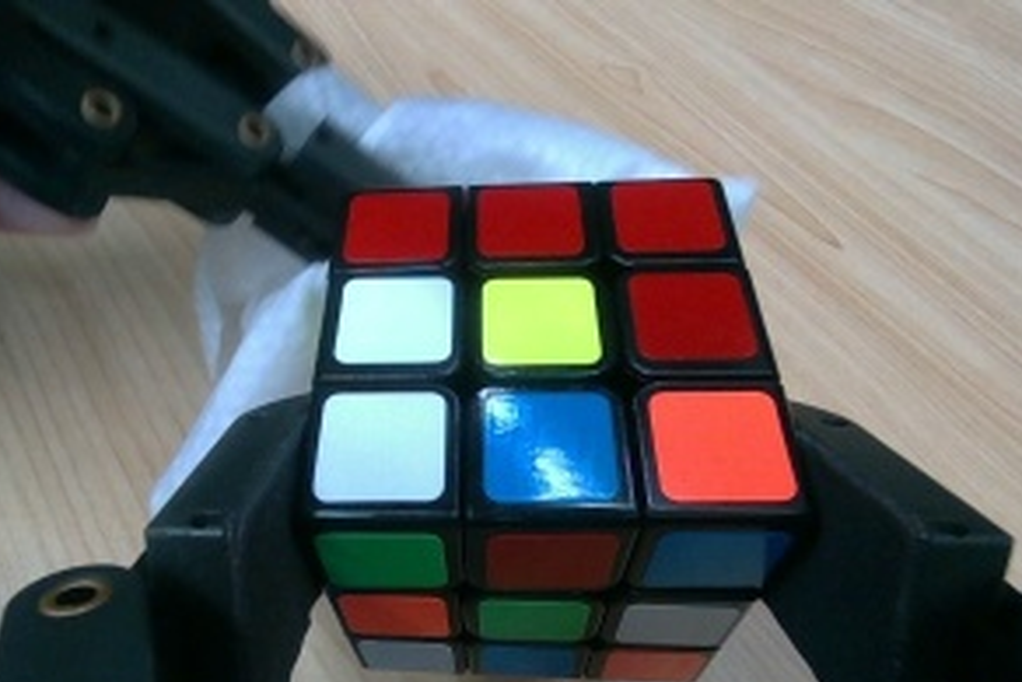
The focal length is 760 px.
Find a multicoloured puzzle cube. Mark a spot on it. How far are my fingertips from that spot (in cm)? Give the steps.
Where the fingertips would meet: at (521, 463), depth ~ 11.2 cm
Multicoloured puzzle cube: at (558, 505), depth ~ 7.1 cm
Forward = object depth - fingertip depth = 7.1 - 11.2 = -4.1 cm
Right of the fingertips ~ 0.0 cm
Down from the fingertips ~ 0.2 cm
Total distance = sqrt(forward**2 + right**2 + down**2) = sqrt((-4.1)**2 + 0.0**2 + 0.2**2) = 4.1 cm
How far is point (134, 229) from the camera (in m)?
0.236
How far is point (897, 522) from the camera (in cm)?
6.4
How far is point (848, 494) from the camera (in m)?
0.070
